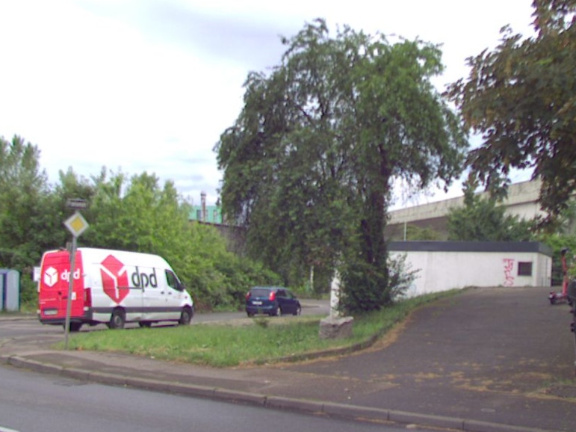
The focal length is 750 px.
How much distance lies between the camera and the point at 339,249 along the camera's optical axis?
15756 millimetres

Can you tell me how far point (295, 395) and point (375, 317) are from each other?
7611 millimetres

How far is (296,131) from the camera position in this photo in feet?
57.3

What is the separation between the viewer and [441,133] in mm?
16707

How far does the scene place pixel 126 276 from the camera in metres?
24.6

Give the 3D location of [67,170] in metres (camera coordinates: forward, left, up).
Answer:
(47.09, 13.68, 2.72)

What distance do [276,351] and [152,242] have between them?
25.0 meters

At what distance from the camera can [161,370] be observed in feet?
42.1

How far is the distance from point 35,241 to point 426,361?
2911cm

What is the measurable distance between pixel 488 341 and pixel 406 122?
16.6ft

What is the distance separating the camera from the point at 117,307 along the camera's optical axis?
23.7 meters

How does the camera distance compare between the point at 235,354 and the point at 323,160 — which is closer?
the point at 235,354

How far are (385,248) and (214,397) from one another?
930cm

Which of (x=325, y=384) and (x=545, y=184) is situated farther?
(x=325, y=384)

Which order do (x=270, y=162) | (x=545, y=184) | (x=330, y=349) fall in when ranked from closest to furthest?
1. (x=545, y=184)
2. (x=330, y=349)
3. (x=270, y=162)

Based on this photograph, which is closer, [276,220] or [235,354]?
[235,354]

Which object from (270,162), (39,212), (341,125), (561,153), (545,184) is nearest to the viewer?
(561,153)

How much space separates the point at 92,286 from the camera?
897 inches

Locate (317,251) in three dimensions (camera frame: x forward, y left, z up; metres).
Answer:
(15.62, -0.62, -0.72)

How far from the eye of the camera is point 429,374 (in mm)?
11488

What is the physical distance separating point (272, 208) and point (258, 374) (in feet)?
17.6

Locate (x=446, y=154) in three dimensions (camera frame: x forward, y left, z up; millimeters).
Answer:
(16418, -3468, 1297)

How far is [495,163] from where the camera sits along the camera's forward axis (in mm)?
8969
